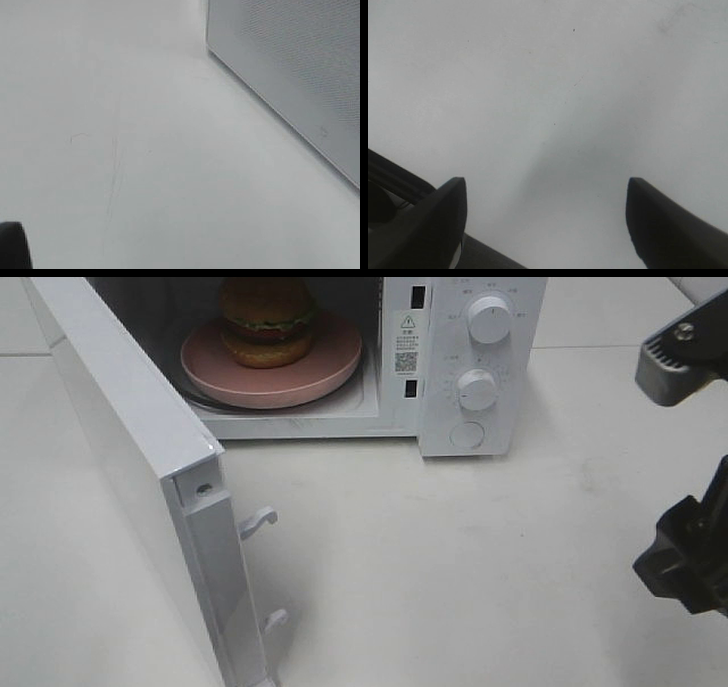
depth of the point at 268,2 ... 46.6cm
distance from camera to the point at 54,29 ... 60.7cm
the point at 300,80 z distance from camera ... 47.5cm
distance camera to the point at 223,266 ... 42.5cm
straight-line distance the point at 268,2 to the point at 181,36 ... 15.9cm
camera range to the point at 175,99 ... 54.6cm
